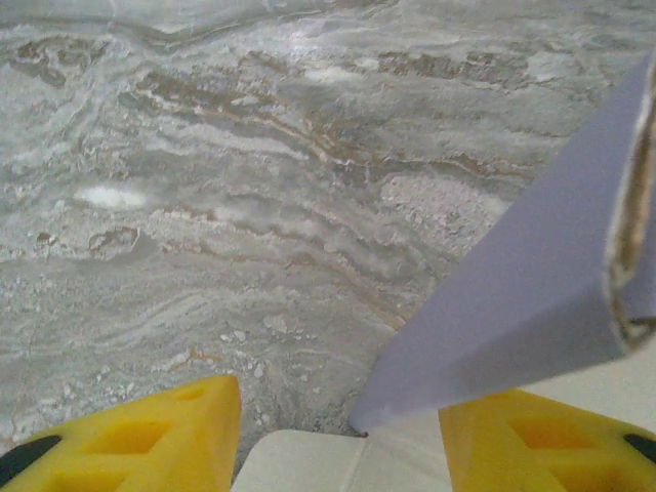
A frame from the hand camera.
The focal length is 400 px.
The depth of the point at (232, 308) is 17.4 centimetres.
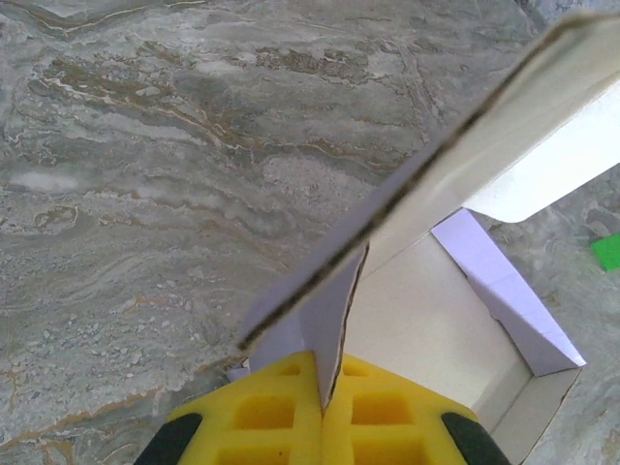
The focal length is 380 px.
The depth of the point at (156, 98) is 27.6 centimetres.
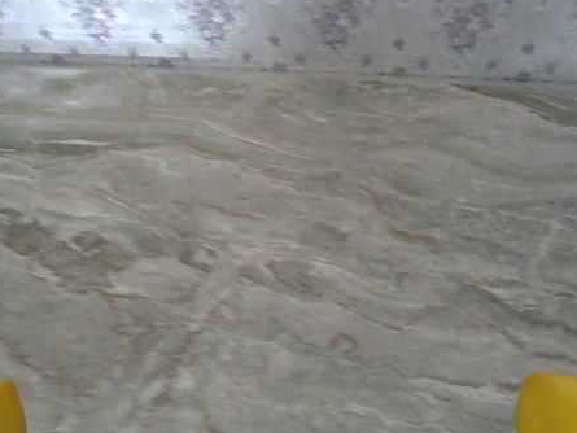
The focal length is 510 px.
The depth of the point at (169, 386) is 26.0 centimetres.
